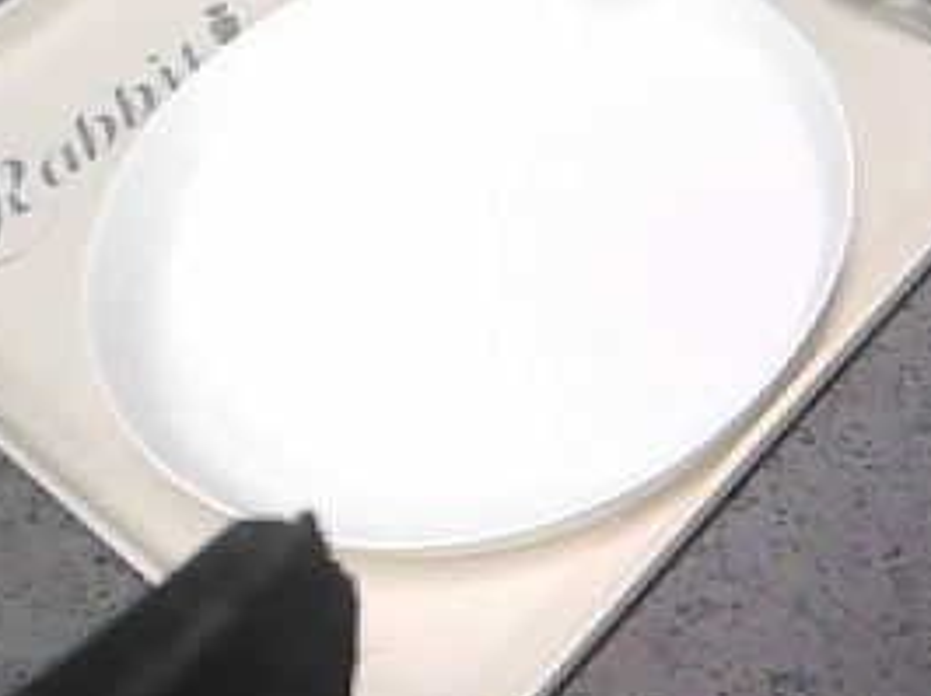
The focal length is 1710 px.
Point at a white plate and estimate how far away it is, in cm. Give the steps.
Location: (488, 225)
Edges: (102, 383), (839, 106)
Apparent size = sqrt((839 - 102)^2 + (383 - 106)^2) = 787 px
Real size ≈ 18.1 cm
Distance from the camera = focal length * real size / apparent size = 1710 * 18.1 / 787 = 39.3 cm
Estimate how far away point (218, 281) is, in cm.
42.0
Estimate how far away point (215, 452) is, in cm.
38.4
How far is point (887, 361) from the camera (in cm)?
38.5
